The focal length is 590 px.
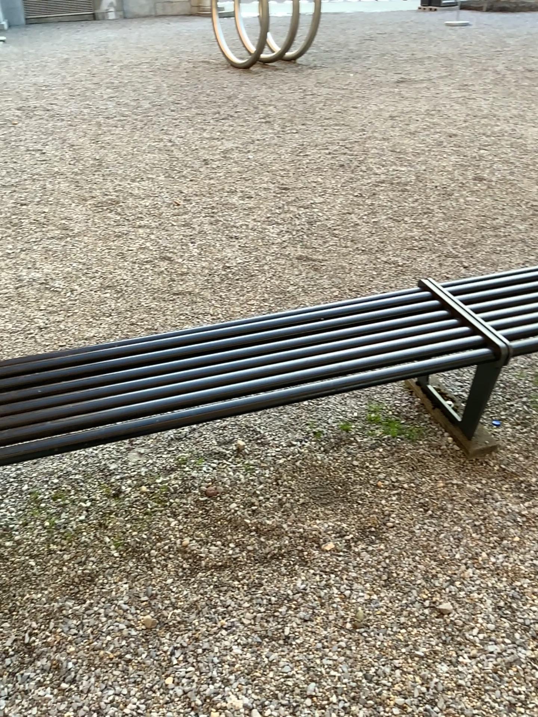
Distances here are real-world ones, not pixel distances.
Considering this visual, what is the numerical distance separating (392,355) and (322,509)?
568 mm

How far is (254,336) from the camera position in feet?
6.76

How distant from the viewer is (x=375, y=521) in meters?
1.94

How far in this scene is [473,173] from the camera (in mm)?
4988

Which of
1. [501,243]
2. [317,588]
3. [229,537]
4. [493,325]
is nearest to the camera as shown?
[317,588]

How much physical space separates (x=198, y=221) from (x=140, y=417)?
2.83 m

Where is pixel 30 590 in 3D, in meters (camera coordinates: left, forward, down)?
(0.71, 1.76, 0.72)

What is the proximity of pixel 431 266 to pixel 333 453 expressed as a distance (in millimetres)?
1788

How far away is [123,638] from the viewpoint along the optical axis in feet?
5.31

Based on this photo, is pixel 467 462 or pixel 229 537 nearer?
pixel 229 537

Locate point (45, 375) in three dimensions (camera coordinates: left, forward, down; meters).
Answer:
(0.71, 1.90, 0.08)

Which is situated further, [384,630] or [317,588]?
[317,588]

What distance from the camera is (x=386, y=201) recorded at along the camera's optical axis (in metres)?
4.49

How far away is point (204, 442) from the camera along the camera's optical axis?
89.6 inches

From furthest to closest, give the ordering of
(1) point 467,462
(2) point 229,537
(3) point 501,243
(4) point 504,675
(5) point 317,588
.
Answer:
(3) point 501,243, (1) point 467,462, (2) point 229,537, (5) point 317,588, (4) point 504,675

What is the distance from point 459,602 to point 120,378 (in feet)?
3.93

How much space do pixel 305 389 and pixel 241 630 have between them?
695 mm

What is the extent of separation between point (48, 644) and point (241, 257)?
2570 millimetres

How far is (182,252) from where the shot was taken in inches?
151

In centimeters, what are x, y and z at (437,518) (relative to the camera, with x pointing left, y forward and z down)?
(-56, 194, 55)

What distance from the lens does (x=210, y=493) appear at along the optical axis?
2.06 meters

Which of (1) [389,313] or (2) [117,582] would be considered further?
(1) [389,313]

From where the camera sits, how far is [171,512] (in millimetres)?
1997
